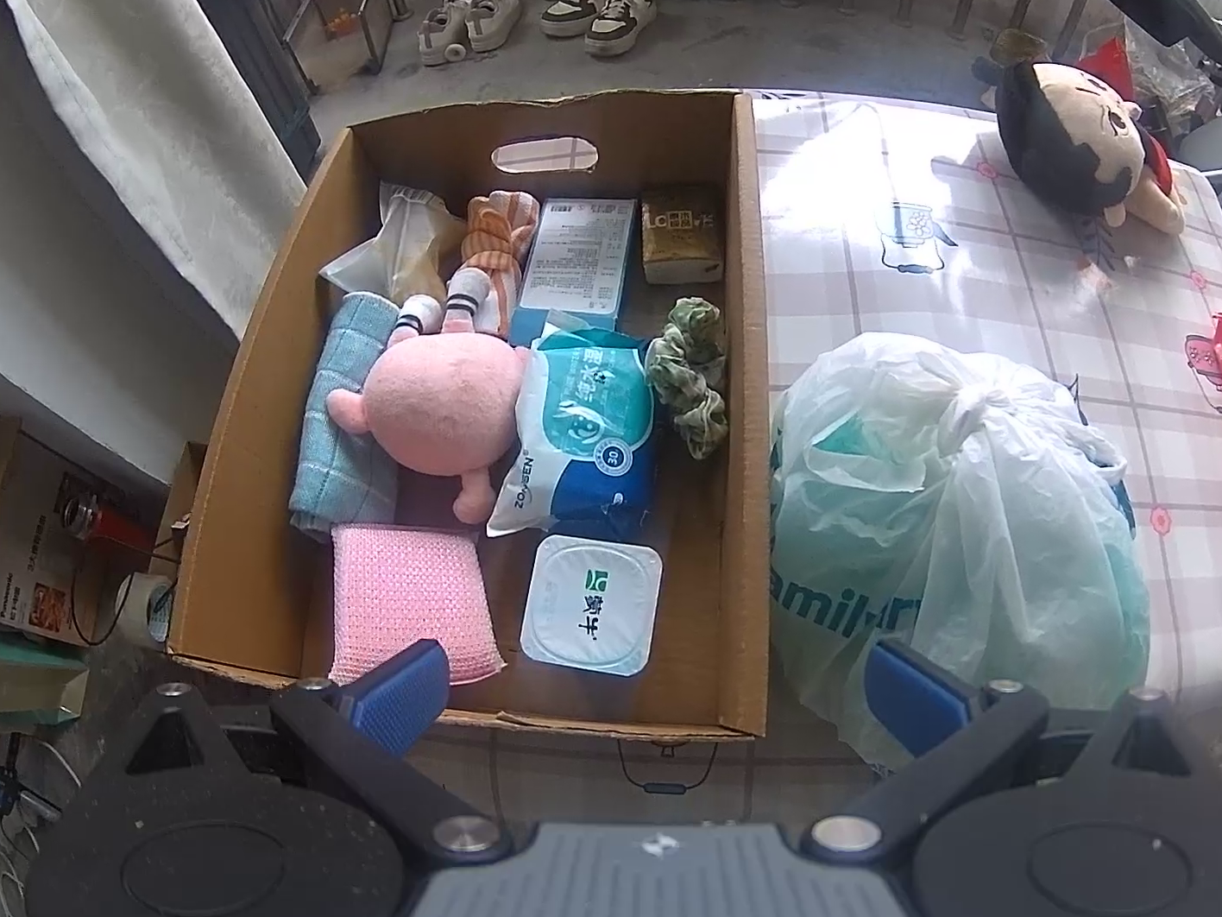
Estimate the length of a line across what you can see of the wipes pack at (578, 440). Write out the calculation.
Real size ≈ 7.6 cm
Endpoints: (517, 425), (652, 458)
Apparent size = √((652 - 517)² + (458 - 425)²) = 139 px
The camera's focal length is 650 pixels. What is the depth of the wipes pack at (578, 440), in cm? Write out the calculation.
Depth = focal length × real size / apparent size = 650 × 7.6 / 139 = 35.5 cm
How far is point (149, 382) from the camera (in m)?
0.680
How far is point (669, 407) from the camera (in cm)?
36.2
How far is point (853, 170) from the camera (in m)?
0.469
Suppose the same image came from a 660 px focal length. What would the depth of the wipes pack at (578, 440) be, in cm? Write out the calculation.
Depth = focal length × real size / apparent size = 660 × 7.6 / 139 = 36.1 cm
